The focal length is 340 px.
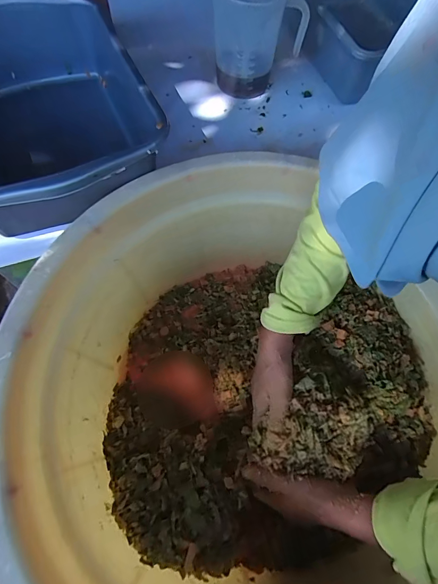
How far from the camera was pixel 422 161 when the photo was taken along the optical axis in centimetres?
22.5

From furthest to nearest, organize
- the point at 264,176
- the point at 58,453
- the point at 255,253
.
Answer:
the point at 255,253, the point at 264,176, the point at 58,453

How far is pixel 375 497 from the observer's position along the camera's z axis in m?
0.359

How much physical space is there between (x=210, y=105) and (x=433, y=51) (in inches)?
17.29

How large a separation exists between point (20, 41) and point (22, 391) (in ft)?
1.605

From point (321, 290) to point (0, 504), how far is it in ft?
1.168

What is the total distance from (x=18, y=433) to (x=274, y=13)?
0.609 m

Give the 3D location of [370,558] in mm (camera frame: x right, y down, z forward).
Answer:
(170, 291, 405)

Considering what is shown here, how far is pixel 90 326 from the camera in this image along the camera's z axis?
46.3cm

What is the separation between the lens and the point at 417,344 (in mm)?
483

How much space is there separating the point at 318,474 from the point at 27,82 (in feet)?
2.266

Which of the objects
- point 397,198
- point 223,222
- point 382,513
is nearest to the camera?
point 397,198

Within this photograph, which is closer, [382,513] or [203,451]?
[382,513]

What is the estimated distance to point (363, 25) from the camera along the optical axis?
0.662 meters

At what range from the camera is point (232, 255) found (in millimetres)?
606

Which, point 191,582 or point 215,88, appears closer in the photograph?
point 191,582

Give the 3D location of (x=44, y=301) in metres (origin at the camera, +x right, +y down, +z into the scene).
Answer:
(-0.183, 0.006, 0.387)

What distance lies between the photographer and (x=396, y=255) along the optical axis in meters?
0.310

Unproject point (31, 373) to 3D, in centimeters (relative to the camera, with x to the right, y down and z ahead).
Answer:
(-18.8, 7.9, 38.0)

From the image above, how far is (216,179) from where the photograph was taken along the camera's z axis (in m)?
0.457

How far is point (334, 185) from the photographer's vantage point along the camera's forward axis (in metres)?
0.337

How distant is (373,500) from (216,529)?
19.3 centimetres

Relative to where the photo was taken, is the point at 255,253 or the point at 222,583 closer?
the point at 222,583
